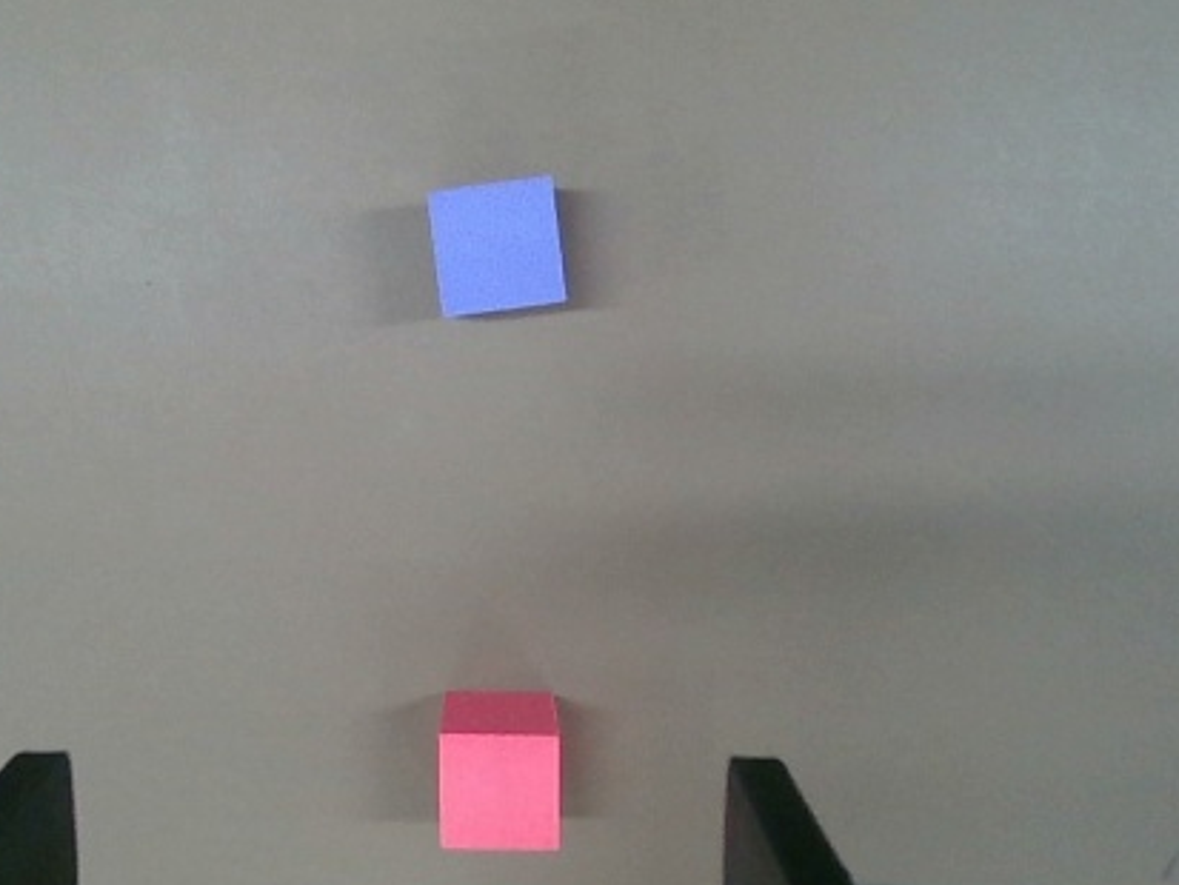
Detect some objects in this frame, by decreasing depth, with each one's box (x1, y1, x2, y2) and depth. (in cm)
- pink cube: [440, 691, 562, 851]; 55.7 cm
- blue cube: [428, 177, 568, 317]; 53.1 cm

